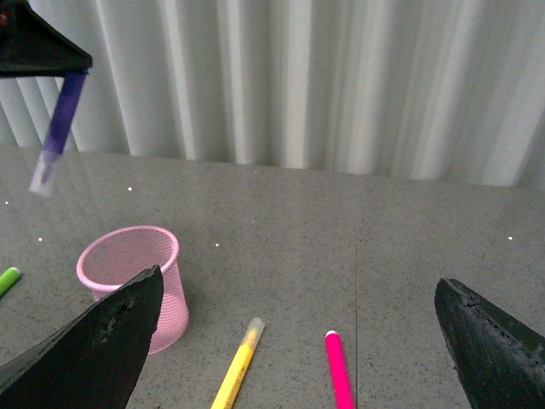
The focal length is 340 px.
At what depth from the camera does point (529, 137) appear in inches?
22.27

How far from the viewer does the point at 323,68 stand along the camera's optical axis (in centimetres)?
60.6

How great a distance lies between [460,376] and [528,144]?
0.636 m

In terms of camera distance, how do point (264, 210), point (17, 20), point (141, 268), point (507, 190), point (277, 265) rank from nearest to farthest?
point (17, 20)
point (141, 268)
point (277, 265)
point (264, 210)
point (507, 190)

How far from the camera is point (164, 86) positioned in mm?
695

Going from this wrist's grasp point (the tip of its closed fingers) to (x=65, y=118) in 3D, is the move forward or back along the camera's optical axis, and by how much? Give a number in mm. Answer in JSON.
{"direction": "forward", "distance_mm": 137}

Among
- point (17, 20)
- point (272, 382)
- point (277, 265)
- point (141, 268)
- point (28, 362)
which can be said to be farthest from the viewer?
point (277, 265)

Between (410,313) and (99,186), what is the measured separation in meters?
0.557

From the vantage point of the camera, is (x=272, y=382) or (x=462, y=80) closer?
(x=272, y=382)

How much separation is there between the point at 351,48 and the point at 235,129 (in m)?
0.268

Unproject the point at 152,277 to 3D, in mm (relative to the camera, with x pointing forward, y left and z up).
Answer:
(92, 33, -19)

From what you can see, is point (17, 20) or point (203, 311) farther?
point (203, 311)

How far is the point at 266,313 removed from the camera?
14.66 inches

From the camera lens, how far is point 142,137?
2.397 feet

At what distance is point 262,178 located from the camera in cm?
65.0

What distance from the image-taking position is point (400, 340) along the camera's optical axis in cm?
34.2

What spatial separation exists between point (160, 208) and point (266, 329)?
300 mm

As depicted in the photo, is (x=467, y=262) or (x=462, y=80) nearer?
(x=467, y=262)

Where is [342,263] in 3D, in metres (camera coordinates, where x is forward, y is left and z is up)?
(0.441, -0.091, -0.072)

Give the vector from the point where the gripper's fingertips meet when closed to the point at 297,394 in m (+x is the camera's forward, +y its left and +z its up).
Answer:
(0.195, -0.014, -0.141)

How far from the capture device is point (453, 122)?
0.594 metres

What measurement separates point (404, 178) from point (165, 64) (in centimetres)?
52.2

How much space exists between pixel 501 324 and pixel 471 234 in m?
0.485

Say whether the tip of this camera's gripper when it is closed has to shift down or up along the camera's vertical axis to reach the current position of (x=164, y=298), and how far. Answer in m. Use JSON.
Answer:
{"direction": "down", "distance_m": 0.060}

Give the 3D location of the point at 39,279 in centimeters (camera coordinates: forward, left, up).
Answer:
(41.7, 28.9, -8.9)

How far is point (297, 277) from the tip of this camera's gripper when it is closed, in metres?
0.327

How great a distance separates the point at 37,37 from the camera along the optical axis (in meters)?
0.224
